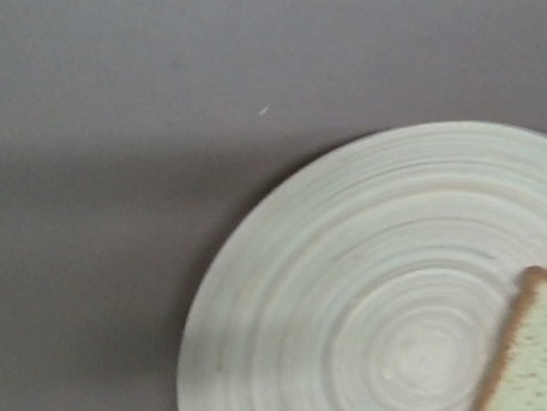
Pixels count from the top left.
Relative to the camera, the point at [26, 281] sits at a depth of 0.371 m.
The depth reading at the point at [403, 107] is 0.371 m.
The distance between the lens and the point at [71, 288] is 0.374 m.
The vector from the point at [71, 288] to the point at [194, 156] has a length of 0.100 m.
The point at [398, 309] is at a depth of 0.387 m.
